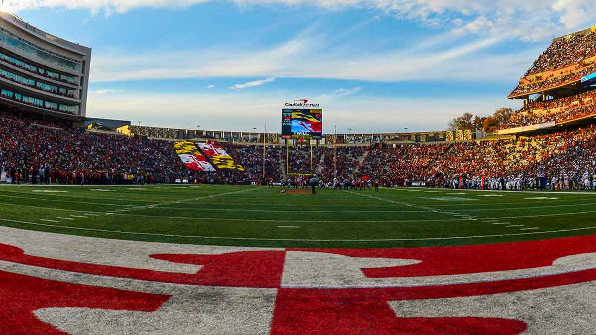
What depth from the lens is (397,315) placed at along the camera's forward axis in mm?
3646

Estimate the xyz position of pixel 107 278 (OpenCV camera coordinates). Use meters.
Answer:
(-2.04, 1.17, 4.63)

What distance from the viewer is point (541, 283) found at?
15.2 feet

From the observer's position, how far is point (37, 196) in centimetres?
1736

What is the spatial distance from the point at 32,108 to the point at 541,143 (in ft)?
221

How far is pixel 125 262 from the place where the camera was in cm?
547

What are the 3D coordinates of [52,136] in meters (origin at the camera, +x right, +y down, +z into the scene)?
(-30.72, -4.10, 52.73)

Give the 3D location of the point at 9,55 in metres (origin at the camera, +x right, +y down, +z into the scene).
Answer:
(-39.53, -15.54, 56.75)

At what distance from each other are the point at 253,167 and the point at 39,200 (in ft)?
188

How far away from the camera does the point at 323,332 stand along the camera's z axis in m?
3.27

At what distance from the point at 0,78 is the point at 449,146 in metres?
64.7

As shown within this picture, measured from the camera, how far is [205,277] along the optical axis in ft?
15.9

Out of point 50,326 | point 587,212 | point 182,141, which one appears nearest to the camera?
point 50,326

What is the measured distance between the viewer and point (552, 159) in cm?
4549

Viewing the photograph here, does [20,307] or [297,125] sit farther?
[297,125]

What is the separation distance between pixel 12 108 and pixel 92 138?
10.7 m

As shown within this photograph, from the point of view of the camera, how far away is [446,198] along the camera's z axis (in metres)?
23.7

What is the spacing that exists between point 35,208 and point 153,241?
286 inches

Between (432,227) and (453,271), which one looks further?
(432,227)

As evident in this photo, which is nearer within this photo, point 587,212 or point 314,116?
point 587,212

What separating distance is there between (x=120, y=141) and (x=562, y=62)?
64471mm

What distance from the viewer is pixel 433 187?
5448cm

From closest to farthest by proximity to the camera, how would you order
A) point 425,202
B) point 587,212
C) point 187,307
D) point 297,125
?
point 187,307, point 587,212, point 425,202, point 297,125
